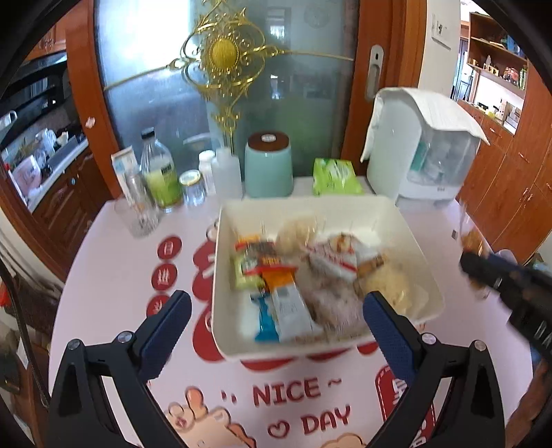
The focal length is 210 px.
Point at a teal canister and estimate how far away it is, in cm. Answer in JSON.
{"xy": [269, 165], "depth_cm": 41.3}
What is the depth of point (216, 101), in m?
0.400
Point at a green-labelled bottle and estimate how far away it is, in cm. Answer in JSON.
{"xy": [160, 176], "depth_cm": 38.8}
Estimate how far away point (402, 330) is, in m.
0.069
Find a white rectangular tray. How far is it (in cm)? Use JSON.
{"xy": [216, 293], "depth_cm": 24.6}
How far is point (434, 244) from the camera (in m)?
0.397
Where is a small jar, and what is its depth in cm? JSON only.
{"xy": [193, 188], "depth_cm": 44.7}
